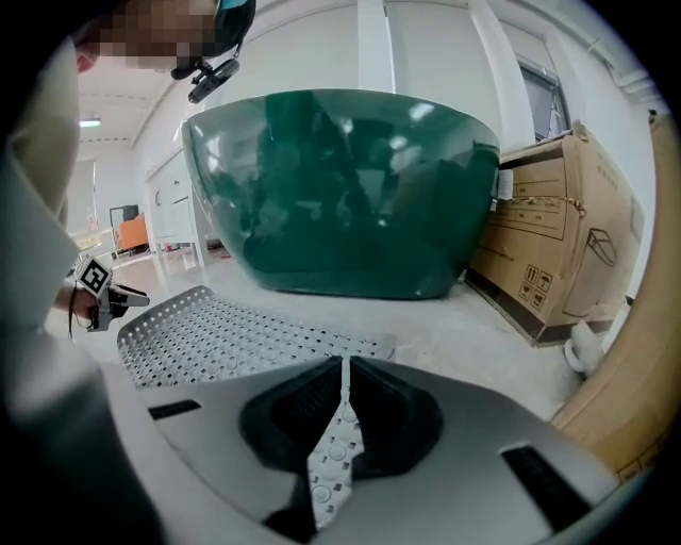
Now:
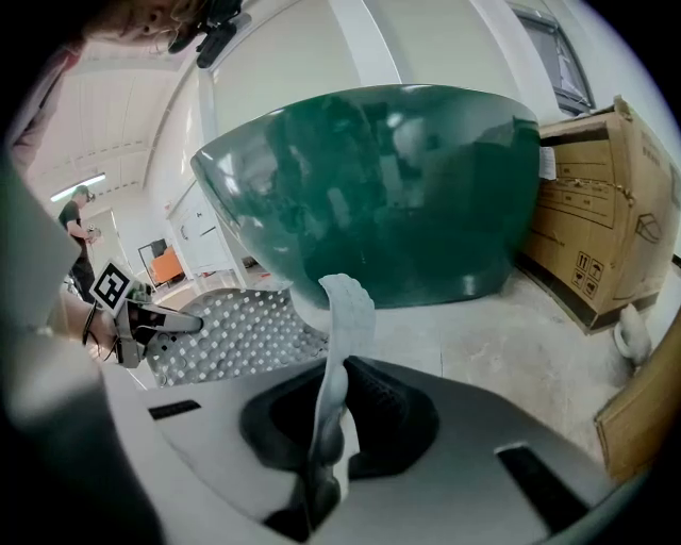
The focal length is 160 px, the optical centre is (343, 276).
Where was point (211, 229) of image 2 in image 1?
[183, 198]
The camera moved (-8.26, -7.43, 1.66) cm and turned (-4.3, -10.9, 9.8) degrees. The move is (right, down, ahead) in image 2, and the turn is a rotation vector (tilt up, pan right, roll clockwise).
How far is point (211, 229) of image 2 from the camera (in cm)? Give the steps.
Match in image 1: (183, 198)
Lens distortion: too large to triangulate
Depth ≈ 79.9 cm
